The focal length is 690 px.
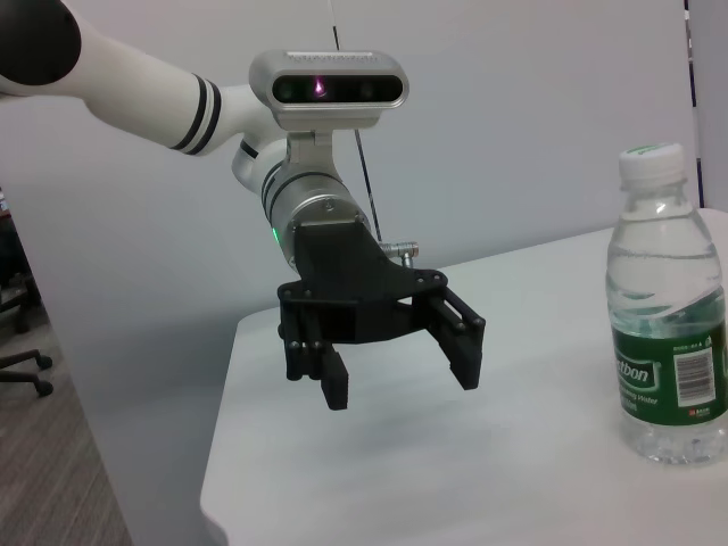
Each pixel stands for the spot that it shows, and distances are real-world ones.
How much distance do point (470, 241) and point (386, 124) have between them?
0.592 feet

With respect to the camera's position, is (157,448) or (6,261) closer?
(157,448)

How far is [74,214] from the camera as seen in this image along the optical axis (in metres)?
0.775

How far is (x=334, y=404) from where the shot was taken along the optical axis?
34.5 cm

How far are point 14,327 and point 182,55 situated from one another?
3.526 meters

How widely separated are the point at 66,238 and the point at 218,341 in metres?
0.208

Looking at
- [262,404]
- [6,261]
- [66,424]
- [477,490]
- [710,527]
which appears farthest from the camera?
[6,261]

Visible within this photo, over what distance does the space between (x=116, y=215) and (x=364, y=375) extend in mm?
369

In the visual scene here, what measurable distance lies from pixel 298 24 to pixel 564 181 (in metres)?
0.367

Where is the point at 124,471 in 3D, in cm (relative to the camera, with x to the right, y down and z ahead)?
(-31.0, 24.7, 87.1)

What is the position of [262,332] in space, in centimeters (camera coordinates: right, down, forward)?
(-12.1, 6.4, 76.2)

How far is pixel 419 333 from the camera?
0.664 meters

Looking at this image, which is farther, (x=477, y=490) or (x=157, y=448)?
(x=157, y=448)

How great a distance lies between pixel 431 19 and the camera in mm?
787

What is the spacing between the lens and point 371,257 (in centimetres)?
38.9

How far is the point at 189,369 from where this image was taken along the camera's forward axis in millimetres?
844

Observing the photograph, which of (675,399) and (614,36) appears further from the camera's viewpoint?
(614,36)

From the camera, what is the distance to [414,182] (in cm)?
84.3

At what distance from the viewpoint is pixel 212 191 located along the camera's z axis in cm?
79.1

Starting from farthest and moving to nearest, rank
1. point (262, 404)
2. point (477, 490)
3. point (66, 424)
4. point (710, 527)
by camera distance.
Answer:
point (66, 424) > point (262, 404) > point (477, 490) > point (710, 527)

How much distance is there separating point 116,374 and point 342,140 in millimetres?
392

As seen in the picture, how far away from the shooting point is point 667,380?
1.230 feet

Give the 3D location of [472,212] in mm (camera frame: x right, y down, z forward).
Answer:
(126, -78, 857)
